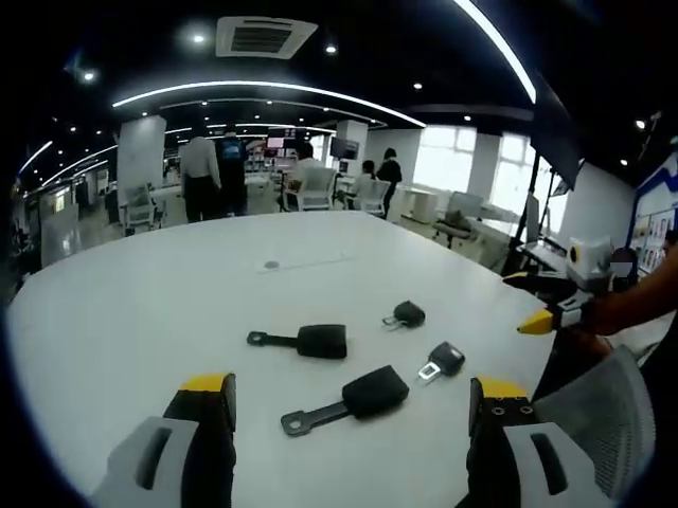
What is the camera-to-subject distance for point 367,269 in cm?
62.1

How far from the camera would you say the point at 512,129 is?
3119 mm

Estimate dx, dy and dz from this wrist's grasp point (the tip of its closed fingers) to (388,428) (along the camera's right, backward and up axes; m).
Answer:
(0.045, -0.106, -0.125)

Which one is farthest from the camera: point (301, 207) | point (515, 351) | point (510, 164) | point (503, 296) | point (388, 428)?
point (510, 164)

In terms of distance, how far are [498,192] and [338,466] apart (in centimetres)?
526.3

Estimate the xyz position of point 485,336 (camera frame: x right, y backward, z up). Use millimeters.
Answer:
(288, -396, -128)

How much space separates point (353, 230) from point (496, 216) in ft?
11.283

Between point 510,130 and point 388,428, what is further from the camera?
point 510,130

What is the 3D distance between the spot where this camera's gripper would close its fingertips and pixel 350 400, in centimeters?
14.6

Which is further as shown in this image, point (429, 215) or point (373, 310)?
point (429, 215)

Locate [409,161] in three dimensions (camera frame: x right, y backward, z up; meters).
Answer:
(1.739, -5.630, 3.203)

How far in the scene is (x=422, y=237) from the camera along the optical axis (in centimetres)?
102.2

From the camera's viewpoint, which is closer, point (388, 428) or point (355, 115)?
point (388, 428)

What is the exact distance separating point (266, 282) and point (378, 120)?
6.923 meters

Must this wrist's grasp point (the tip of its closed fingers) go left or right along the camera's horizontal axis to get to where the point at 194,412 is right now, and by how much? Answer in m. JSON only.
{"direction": "left", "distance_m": 0.064}

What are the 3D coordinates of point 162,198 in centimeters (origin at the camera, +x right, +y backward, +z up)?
(-255.3, -219.5, 105.4)

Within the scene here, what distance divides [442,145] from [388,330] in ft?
19.640

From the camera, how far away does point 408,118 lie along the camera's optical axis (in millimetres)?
4693

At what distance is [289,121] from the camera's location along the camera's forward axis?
563.2 centimetres

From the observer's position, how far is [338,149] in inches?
207.42

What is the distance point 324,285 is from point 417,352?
10.25 inches

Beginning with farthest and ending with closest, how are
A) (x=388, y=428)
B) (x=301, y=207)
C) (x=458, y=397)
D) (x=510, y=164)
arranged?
1. (x=510, y=164)
2. (x=301, y=207)
3. (x=458, y=397)
4. (x=388, y=428)

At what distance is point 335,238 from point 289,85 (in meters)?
4.853

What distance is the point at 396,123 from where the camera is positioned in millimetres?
5520

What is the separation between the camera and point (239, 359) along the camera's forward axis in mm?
288

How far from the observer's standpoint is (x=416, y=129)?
517.6 centimetres

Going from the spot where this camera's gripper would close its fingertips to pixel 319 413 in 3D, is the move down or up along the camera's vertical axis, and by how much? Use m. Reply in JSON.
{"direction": "down", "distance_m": 0.105}
